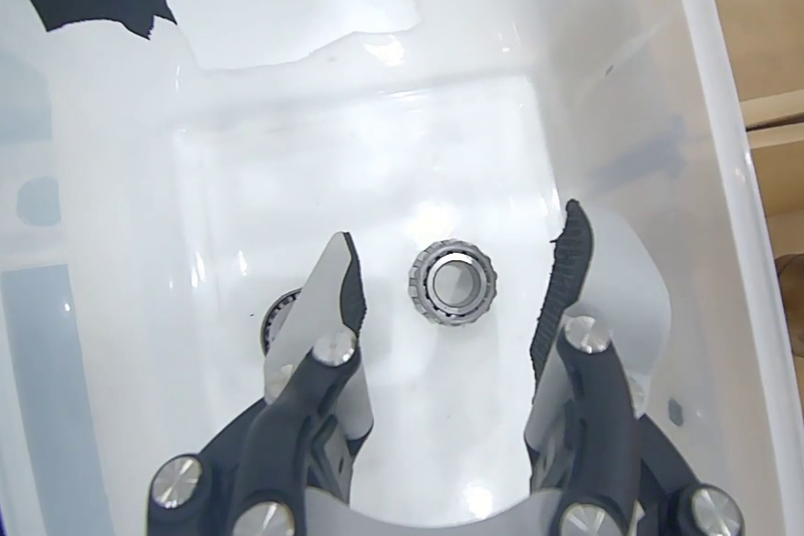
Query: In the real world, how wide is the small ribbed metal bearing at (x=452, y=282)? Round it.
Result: Roughly 4 centimeters.
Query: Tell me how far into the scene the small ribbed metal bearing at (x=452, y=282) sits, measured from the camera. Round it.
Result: Roughly 19 centimeters.
